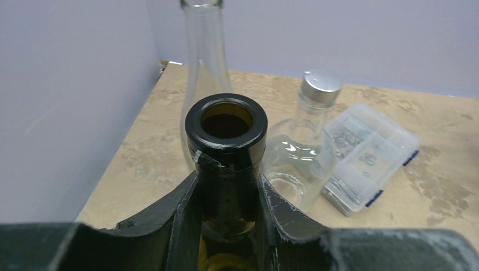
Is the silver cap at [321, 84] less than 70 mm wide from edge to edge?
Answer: yes
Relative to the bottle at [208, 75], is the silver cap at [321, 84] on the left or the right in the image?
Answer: right
